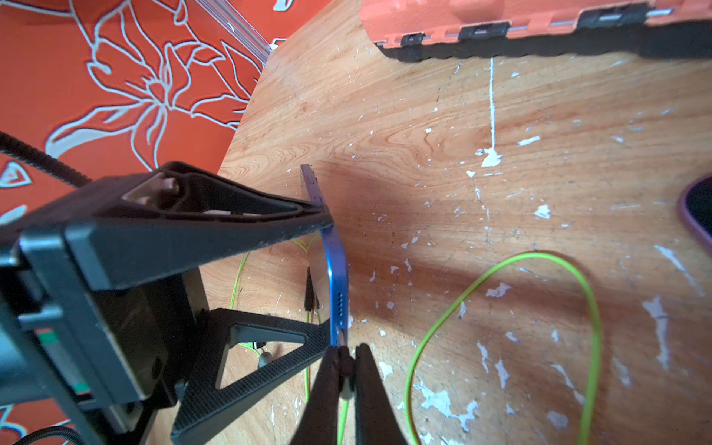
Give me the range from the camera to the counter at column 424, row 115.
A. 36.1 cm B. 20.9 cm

B.

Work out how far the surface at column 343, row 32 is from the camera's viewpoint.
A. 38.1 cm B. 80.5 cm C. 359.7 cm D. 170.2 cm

A.

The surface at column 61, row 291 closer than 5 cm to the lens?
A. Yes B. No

B.

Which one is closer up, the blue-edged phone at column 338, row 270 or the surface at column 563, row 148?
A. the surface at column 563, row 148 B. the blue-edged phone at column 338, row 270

B.

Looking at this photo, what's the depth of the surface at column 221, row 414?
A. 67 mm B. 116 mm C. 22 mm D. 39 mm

B.

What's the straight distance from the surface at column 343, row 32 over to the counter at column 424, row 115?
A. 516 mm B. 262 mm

B.

